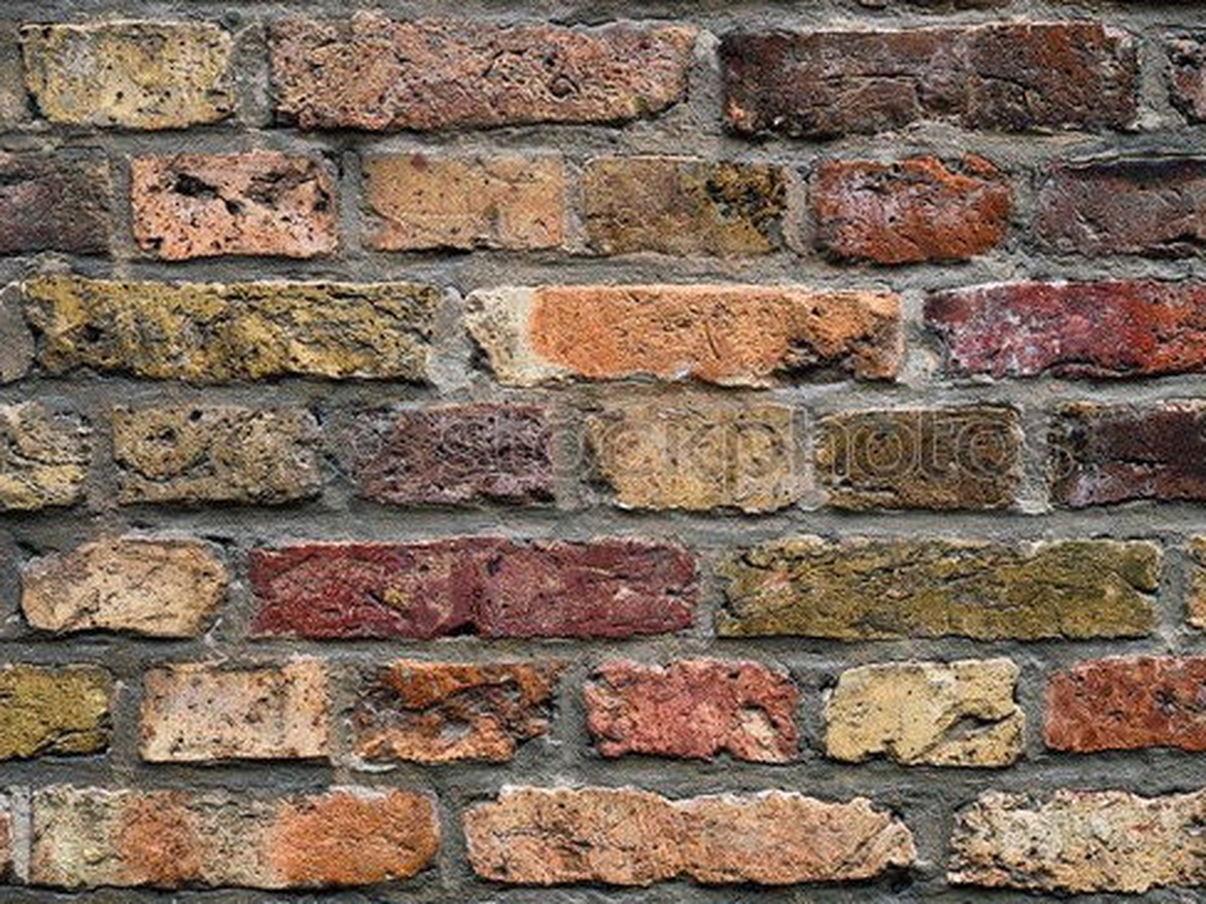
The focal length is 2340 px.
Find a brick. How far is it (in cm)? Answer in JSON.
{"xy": [474, 588], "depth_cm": 114.2}
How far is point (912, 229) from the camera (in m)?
1.141
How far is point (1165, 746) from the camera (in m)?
1.148
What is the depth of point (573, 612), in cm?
114.3
